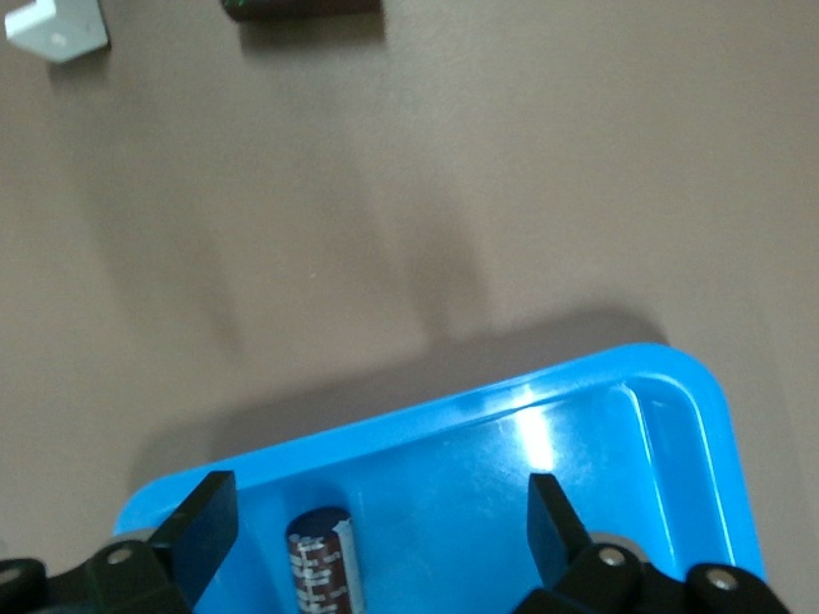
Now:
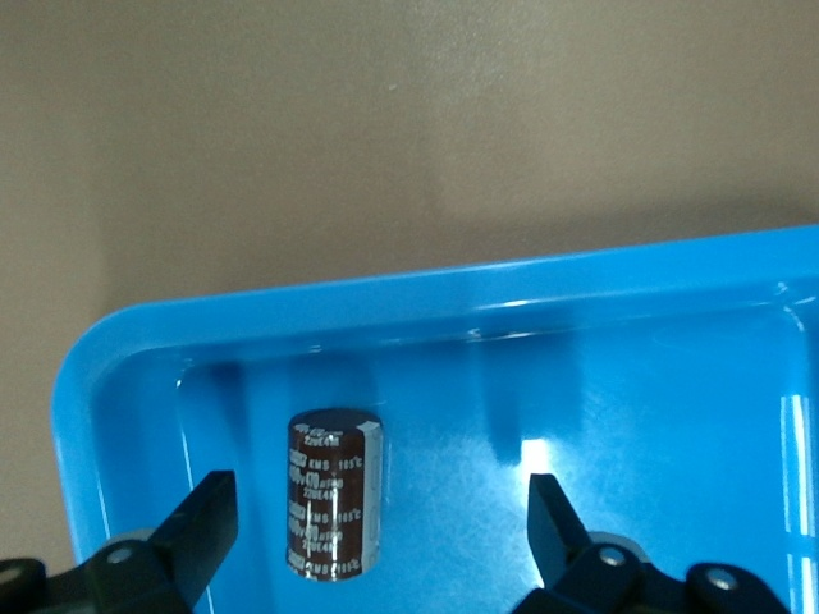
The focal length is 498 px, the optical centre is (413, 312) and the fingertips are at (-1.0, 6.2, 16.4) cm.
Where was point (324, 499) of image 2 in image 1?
[319, 585]
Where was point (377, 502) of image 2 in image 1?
[357, 575]
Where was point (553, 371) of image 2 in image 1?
[468, 457]
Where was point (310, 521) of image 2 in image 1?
[312, 601]
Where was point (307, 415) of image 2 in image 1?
[298, 521]
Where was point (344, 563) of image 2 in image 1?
out of view
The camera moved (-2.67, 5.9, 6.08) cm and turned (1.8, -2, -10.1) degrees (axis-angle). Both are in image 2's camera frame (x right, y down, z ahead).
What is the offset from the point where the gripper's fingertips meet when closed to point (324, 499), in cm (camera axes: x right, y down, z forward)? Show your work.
Same point in image 1: (319, 585)
Lens distortion: small
With the camera's turn undone = (319, 585) rotated by (-1.8, 2, 10.1) degrees = (287, 584)
Shift in y = 584 − 499 = 85 px
Pixels from centre = 584 − 312 = 272 px
Depth = (focal length × move down − pixels from centre × move ahead) ÷ shift = (498 × 5.9 − 272 × 6.08) ÷ 85 = (2938.2 − 1653.76) ÷ 85 = 1284.44 ÷ 85 = 15.1 cm
Right of the camera = (x − centre x) × depth ÷ focal length = (324 − 413) × 15.1 ÷ 498 = -2.7 cm
Down from the camera = (y − centre y) × depth ÷ focal length = (499 − 312) × 15.1 ÷ 498 = 5.7 cm
From the fingertips = (right, down, depth) − fingertips = (-2.7, 5.7, 15.1) − (-1.0, 6.2, 16.4) = (-1.7, -0.5, -1.3) cm
If I closed now, would that point be between the fingertips? yes
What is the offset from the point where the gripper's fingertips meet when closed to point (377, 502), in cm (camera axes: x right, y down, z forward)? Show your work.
Same point in image 1: (357, 575)
Lens distortion: small
With the camera's turn undone = (357, 575) rotated by (-1.8, 2, 10.1) degrees = (327, 581)
Shift in y = 581 − 502 = 79 px
Pixels from centre = 581 − 312 = 269 px
Depth = (focal length × move down − pixels from centre × move ahead) ÷ shift = (498 × 5.9 − 269 × 6.08) ÷ 79 = (2938.2 − 1635.52) ÷ 79 = 1302.68 ÷ 79 = 16.5 cm
Right of the camera = (x − centre x) × depth ÷ focal length = (377 − 413) × 16.5 ÷ 498 = -1.2 cm
Down from the camera = (y − centre y) × depth ÷ focal length = (502 − 312) × 16.5 ÷ 498 = 6.3 cm
From the fingertips = (right, down, depth) − fingertips = (-1.2, 6.3, 16.5) − (-1.0, 6.2, 16.4) = (-0.2, 0.1, 0.1) cm
If I closed now, would that point be between the fingertips? yes
